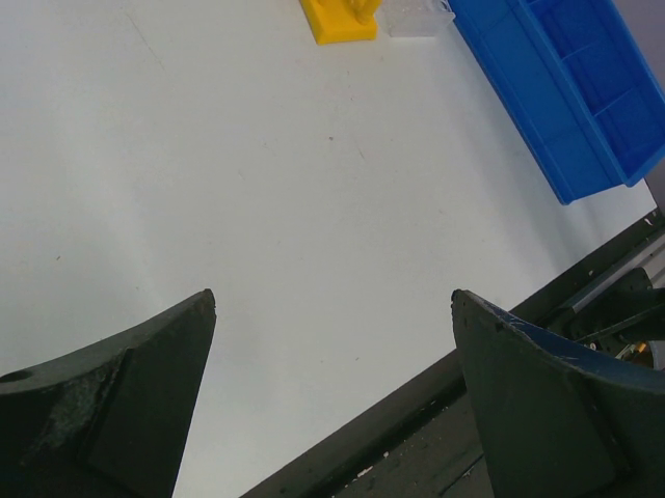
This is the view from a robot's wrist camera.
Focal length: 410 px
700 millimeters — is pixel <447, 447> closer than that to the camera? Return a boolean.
True
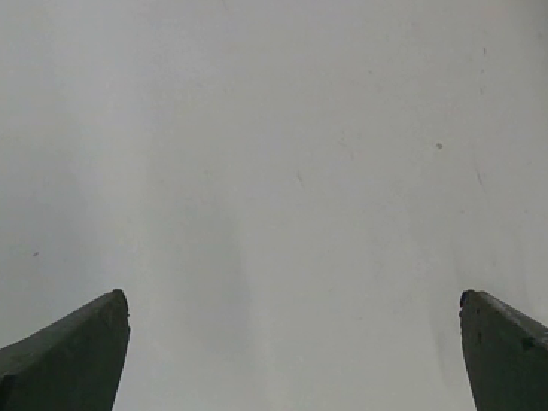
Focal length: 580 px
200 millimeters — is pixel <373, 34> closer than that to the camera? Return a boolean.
False
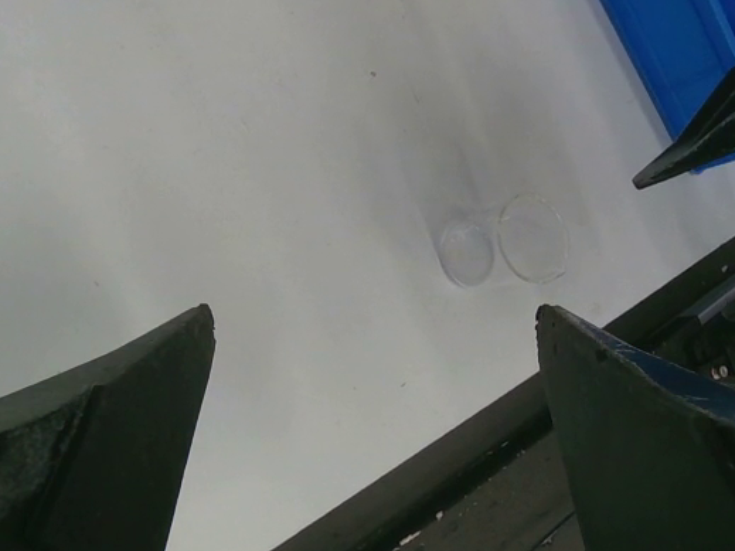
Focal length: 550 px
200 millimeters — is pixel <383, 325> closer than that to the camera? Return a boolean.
False
